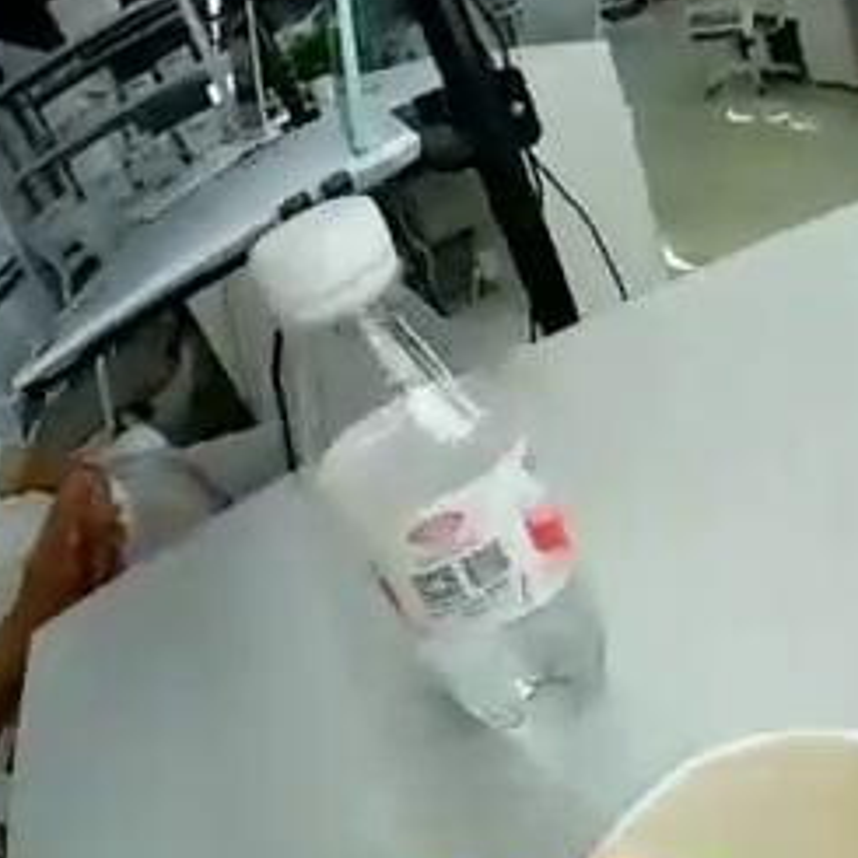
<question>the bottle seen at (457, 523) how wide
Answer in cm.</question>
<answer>Just about 4.5 cm.</answer>
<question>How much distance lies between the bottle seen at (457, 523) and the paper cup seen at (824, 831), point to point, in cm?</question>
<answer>roughly 10.7 cm</answer>
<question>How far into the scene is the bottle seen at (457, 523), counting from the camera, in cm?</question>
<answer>Maybe 17.5 cm.</answer>
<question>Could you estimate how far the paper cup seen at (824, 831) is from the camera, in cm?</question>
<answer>10.8 cm.</answer>
